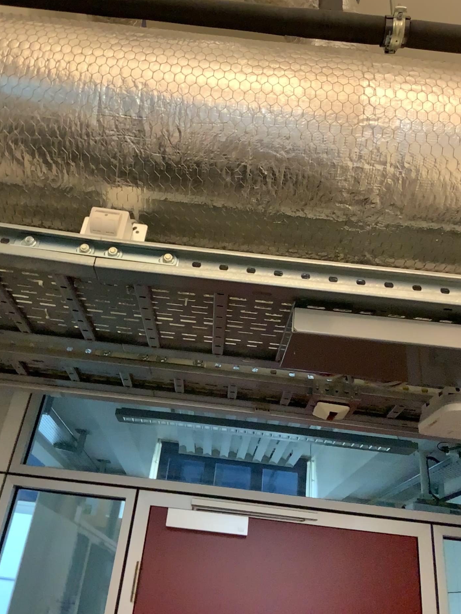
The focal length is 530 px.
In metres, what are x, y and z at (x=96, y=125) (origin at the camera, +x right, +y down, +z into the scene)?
(-0.25, -0.34, 0.98)

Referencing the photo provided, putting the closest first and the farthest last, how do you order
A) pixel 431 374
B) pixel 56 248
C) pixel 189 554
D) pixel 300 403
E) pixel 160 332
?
pixel 56 248
pixel 431 374
pixel 160 332
pixel 300 403
pixel 189 554

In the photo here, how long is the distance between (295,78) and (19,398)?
1.52 metres

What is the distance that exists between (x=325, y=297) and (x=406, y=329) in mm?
152

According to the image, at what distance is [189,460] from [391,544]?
92 centimetres

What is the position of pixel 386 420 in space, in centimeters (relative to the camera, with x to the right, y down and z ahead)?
(44, 32, 149)

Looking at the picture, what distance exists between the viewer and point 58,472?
1.88 m

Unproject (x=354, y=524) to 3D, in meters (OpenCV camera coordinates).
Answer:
(0.43, 0.76, 1.85)

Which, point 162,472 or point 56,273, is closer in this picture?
point 56,273

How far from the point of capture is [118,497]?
6.24 feet

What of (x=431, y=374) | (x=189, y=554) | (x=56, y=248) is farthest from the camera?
(x=189, y=554)

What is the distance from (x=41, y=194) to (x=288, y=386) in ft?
2.41

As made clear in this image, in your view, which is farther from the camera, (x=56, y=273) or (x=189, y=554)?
(x=189, y=554)

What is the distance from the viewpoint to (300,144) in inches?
38.3

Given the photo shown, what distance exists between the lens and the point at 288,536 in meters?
1.82

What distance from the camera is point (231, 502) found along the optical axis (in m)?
1.84

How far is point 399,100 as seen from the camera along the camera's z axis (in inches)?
38.9

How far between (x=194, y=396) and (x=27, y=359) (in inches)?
18.5

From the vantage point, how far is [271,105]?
977 mm

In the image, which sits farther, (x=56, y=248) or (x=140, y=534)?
(x=140, y=534)

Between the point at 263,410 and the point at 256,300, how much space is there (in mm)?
572

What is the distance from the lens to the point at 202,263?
0.94 metres

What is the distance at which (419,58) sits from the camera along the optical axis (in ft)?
3.58
